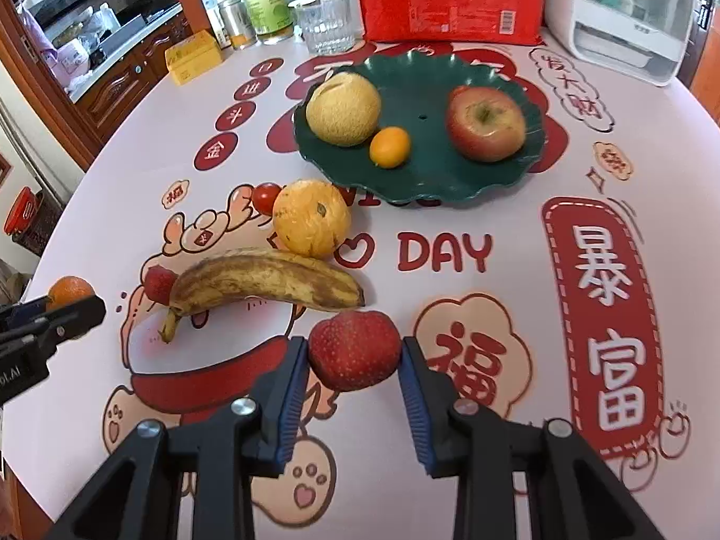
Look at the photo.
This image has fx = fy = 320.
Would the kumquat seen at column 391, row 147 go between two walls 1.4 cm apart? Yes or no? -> No.
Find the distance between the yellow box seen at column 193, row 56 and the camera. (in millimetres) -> 445 mm.
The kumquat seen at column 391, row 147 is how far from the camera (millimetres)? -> 245 mm.
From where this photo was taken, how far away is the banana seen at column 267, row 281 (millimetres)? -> 200 mm.
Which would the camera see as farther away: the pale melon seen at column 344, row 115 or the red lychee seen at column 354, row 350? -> The pale melon.
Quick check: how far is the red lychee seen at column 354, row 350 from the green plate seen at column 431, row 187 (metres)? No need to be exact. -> 0.17 m.
